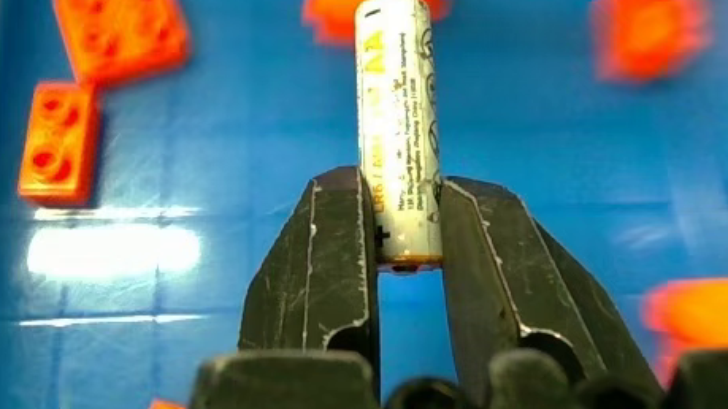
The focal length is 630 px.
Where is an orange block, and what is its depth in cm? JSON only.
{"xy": [57, 164], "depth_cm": 15.5}
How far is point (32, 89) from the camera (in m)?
0.173
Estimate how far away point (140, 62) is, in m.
0.173
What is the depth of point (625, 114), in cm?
19.0
